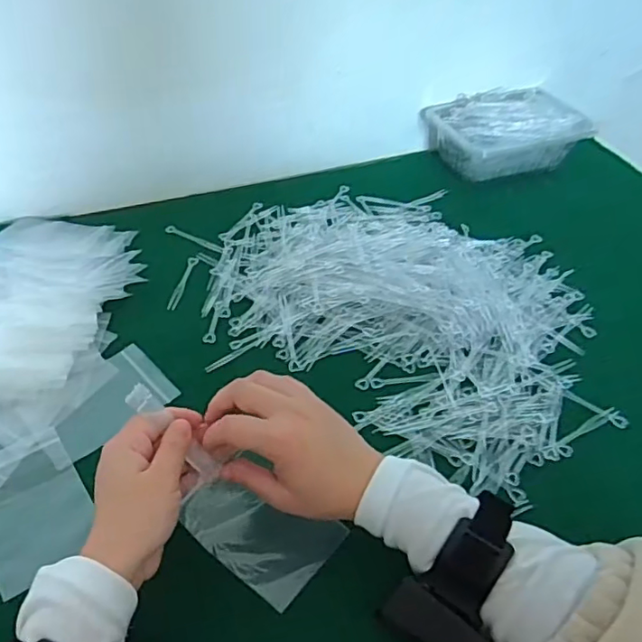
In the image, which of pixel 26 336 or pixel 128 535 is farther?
pixel 26 336

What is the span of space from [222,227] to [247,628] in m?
0.468

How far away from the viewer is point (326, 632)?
36.8cm

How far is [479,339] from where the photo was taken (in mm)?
560

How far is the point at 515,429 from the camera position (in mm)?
491

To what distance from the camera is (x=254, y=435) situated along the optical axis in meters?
0.363

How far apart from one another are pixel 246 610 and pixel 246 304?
12.07 inches

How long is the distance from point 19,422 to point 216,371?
0.574 feet

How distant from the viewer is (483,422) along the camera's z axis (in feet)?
1.619

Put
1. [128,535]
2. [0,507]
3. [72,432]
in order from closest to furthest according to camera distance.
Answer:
[128,535], [0,507], [72,432]

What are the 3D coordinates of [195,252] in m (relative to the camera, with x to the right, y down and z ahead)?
(-0.141, -0.076, 0.648)

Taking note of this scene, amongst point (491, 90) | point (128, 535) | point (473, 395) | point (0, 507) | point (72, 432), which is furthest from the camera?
point (491, 90)

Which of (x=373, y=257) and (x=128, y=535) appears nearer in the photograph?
(x=128, y=535)

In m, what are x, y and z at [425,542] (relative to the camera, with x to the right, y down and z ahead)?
(0.066, 0.139, 0.359)

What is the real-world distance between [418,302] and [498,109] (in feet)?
1.101

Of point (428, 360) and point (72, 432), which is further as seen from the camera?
point (428, 360)

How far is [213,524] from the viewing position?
439 millimetres

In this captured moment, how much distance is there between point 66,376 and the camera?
0.486m

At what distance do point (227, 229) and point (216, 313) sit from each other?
0.149 metres

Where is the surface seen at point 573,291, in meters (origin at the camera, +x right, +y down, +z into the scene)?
(0.249, -0.027, 0.619)

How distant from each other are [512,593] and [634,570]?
2.59 inches

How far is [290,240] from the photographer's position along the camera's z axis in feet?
2.133

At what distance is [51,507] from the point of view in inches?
16.05
